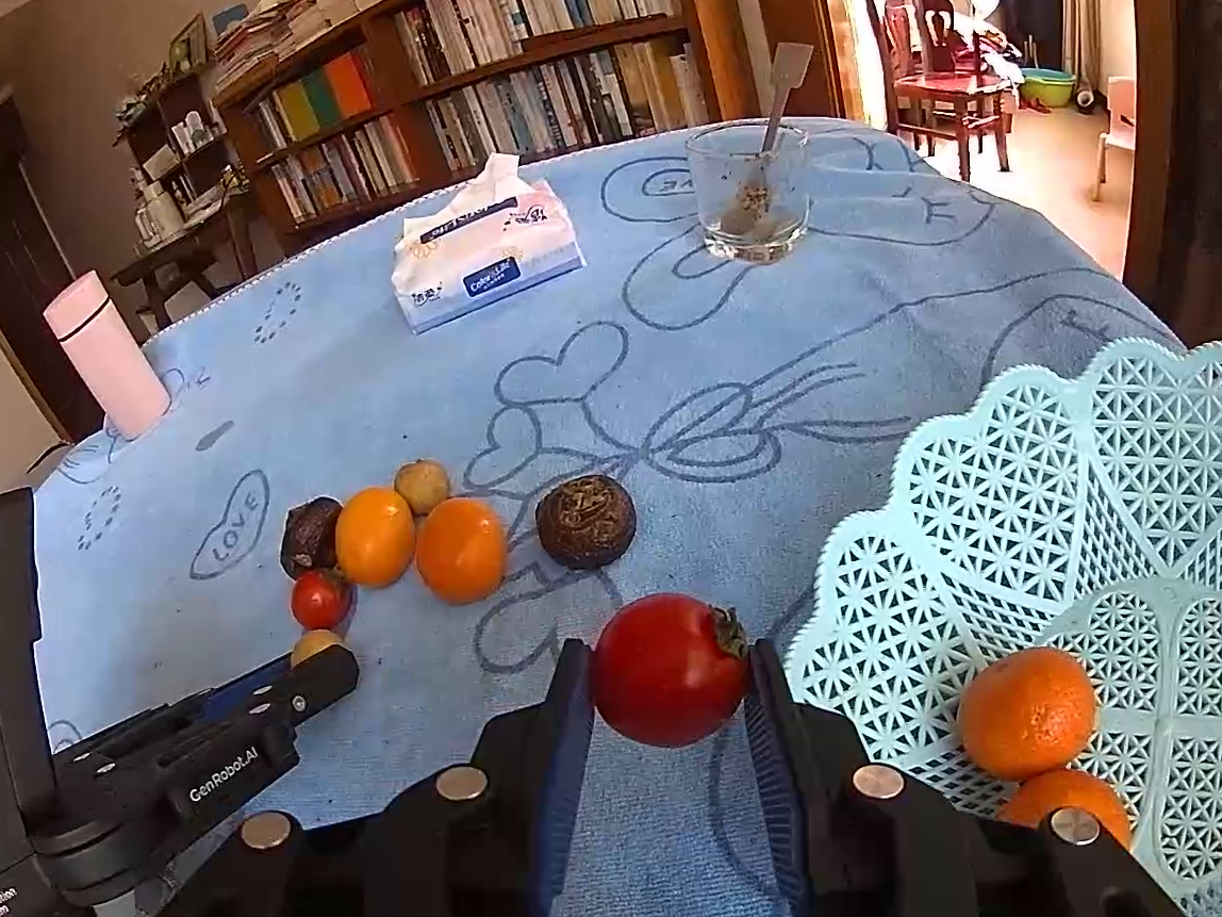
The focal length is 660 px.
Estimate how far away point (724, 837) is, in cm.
16.8
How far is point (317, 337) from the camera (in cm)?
45.8
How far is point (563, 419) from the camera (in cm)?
31.2
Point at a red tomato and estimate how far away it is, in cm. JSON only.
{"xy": [672, 670], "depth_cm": 11.9}
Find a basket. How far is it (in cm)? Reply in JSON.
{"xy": [1204, 481], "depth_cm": 16.1}
